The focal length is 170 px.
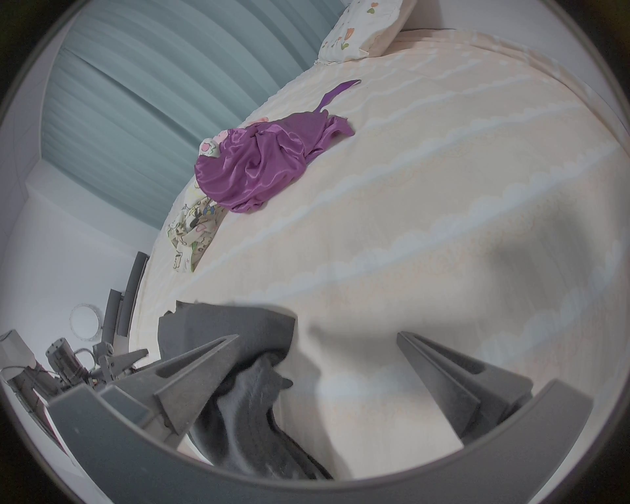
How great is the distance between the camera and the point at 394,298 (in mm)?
96

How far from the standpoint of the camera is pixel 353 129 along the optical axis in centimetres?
18.2

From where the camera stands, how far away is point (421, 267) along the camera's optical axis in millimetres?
93

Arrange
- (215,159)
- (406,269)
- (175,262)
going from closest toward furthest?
1. (406,269)
2. (215,159)
3. (175,262)

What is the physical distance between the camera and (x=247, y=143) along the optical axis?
204mm

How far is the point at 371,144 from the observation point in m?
0.156

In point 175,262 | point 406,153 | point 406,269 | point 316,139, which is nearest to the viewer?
point 406,269

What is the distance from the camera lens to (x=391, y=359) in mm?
82

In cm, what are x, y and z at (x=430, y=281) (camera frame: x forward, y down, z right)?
(8.7, 1.7, 6.8)

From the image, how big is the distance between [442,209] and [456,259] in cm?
3.7

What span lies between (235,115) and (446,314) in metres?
1.667

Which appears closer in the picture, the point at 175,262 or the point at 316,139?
the point at 316,139

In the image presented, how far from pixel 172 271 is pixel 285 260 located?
1.519 feet

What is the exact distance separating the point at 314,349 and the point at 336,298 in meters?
0.040

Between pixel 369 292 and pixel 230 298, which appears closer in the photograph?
pixel 369 292

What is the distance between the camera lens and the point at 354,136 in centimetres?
17.5

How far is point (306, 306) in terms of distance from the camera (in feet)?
0.419

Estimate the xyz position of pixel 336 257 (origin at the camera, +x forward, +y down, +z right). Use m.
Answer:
(0.130, 0.004, 0.017)

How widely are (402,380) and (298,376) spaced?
71 mm

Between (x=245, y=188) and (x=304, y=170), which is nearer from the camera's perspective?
(x=304, y=170)

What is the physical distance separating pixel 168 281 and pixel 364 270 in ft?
1.797

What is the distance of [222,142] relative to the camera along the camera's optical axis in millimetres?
258

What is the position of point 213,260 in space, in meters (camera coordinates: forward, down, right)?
(0.253, 0.013, -0.164)
